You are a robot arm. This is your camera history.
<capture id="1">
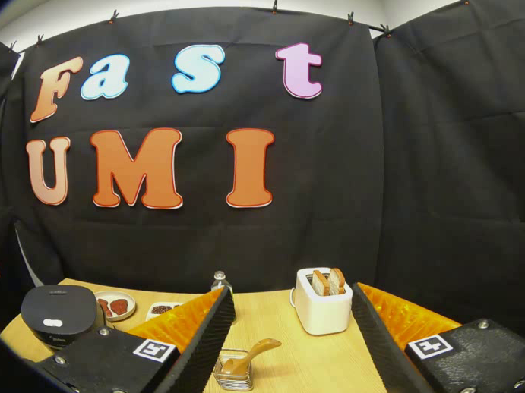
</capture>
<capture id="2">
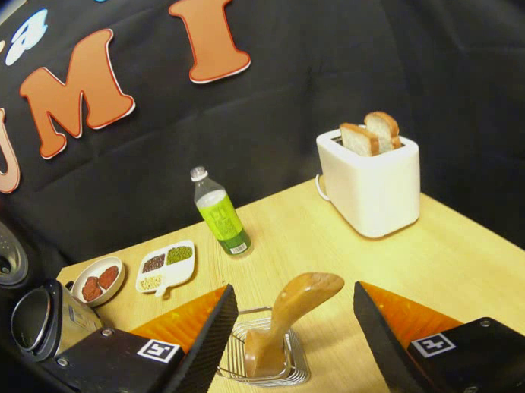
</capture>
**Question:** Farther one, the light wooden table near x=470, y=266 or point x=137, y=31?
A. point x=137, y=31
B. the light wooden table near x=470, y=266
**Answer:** A.

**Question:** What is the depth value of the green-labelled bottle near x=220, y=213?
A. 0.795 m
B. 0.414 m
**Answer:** B.

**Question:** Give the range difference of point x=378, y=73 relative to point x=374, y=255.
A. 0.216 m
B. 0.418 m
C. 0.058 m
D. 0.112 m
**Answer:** A.

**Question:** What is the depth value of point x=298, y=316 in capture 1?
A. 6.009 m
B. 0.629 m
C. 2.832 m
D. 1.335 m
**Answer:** B.

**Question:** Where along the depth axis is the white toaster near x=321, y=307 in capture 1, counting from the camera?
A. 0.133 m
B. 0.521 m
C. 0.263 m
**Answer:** B.

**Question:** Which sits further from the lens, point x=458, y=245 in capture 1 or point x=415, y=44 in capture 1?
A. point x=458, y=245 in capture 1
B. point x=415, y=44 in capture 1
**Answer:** B.

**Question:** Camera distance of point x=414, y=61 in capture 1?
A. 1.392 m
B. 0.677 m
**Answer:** B.

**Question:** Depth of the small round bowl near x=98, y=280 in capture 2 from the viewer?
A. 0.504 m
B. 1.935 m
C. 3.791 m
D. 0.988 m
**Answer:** A.

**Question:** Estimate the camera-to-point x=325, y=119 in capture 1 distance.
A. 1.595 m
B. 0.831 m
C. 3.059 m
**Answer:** B.

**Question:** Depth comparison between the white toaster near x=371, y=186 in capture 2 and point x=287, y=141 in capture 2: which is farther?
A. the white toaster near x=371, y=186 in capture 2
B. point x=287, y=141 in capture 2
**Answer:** B.

